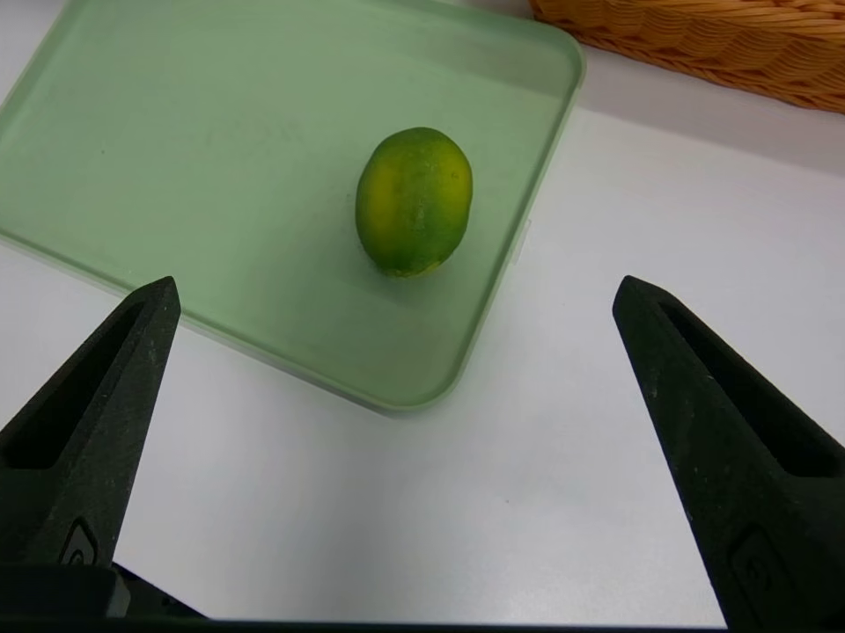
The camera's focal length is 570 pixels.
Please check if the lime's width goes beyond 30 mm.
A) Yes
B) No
A
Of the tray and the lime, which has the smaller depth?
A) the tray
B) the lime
B
